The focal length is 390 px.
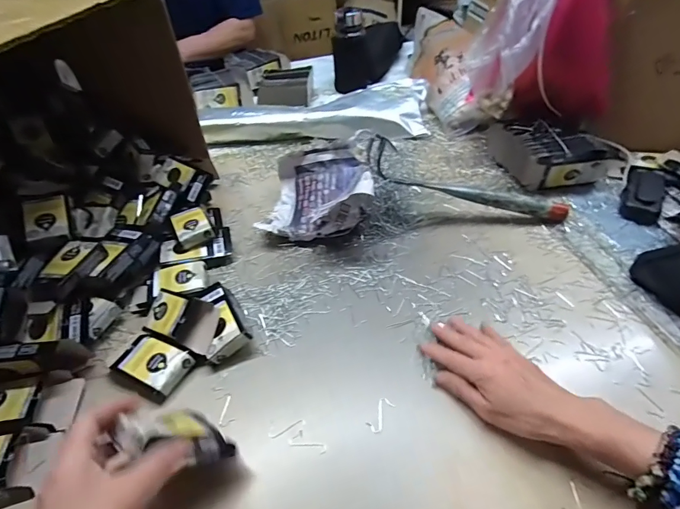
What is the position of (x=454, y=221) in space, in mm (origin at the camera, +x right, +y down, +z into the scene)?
(177, -52, 610)

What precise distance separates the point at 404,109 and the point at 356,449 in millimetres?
645

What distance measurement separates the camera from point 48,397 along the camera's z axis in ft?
1.350

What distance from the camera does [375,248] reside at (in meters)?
0.572

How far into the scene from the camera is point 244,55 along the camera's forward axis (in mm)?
1015

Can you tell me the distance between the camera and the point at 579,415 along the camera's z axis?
1.072 ft

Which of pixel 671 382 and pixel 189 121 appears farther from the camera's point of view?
pixel 189 121

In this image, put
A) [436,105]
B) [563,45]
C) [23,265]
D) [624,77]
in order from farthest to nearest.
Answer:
[436,105] → [624,77] → [563,45] → [23,265]

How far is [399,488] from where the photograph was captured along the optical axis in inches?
13.83

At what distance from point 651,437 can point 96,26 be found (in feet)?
2.716

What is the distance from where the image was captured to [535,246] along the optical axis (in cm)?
55.3

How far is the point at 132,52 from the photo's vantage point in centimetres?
61.3

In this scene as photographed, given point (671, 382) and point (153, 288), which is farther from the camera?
point (153, 288)

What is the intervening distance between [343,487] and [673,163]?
0.680 metres

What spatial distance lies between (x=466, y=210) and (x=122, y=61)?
0.593 m

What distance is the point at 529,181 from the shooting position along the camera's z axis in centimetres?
62.8

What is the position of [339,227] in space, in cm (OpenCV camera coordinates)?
(0.0, -3.9, 56.3)

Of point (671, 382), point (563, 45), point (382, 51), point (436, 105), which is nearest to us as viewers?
point (671, 382)

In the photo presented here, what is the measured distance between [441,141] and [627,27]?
1.033ft

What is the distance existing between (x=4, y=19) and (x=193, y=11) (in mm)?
837

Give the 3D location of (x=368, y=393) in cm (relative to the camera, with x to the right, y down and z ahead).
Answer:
(3.0, 14.6, 41.4)

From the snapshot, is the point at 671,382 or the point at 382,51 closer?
the point at 671,382

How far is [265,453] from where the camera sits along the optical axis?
0.379 meters
